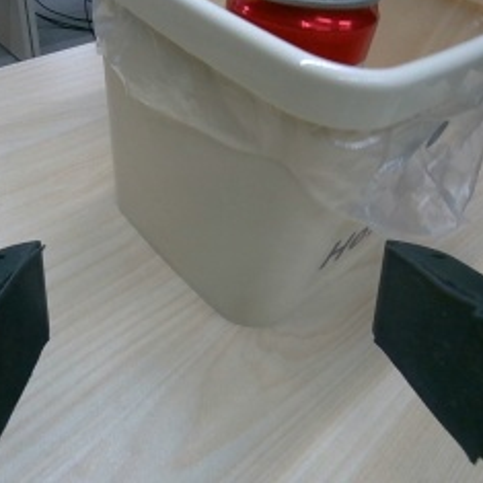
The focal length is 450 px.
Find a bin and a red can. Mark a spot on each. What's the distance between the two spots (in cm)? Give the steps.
Bin: pixel (294, 157), depth ≈ 15.1 cm
Red can: pixel (321, 19), depth ≈ 14.8 cm
Gap across the image ≈ 4.6 cm
Depth gap = 15.1 − 14.8 = 0.3 cm
Distance = √(gap across the image² + depth gap²) = √(4.6² + 0.3²) = 4.6 cm
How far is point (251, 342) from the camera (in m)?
0.237
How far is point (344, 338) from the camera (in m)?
0.244
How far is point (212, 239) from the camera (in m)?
0.217
